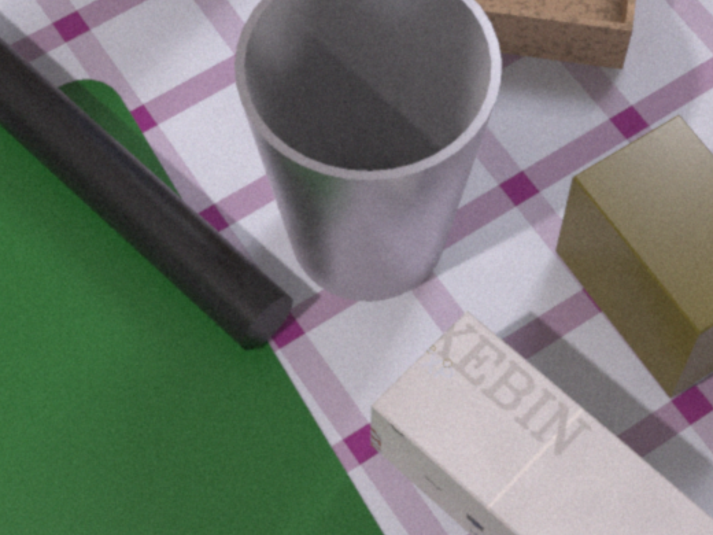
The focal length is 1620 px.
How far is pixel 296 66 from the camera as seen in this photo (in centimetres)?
54.0

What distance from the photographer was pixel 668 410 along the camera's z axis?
0.564m

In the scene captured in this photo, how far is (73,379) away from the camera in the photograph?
1.872 feet

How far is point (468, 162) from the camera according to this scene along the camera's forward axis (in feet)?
1.660

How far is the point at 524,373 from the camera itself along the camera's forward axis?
52.8cm

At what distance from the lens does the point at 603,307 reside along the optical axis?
0.577 metres

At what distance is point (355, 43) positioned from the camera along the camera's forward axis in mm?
544

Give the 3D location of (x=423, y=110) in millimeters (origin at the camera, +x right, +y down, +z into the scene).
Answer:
(23, -55, 565)

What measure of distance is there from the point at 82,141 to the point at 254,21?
0.358ft

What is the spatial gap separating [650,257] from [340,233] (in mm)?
101

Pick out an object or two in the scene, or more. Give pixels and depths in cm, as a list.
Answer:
- cup (368, 106): 57.4 cm
- box (676, 254): 52.7 cm

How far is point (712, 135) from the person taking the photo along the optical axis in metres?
0.613

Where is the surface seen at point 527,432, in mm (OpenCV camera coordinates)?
(55, 53, 519)

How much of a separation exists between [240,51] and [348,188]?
56mm

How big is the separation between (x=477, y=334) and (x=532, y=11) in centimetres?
14.0
